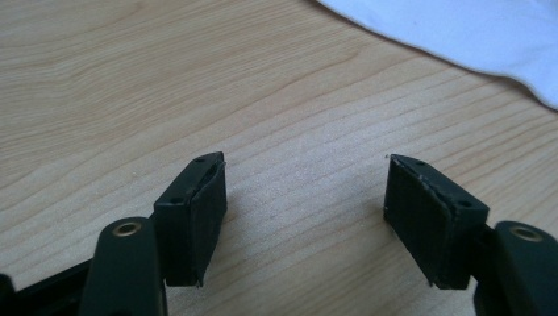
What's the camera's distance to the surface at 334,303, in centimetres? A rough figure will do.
Estimated at 9cm.

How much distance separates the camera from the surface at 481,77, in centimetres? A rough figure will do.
Maybe 14cm.

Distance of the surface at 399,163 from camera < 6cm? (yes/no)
no

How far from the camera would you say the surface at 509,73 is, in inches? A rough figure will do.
That's 5in.

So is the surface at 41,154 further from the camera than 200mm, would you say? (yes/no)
no

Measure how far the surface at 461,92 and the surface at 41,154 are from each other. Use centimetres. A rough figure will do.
About 19cm, straight-line.

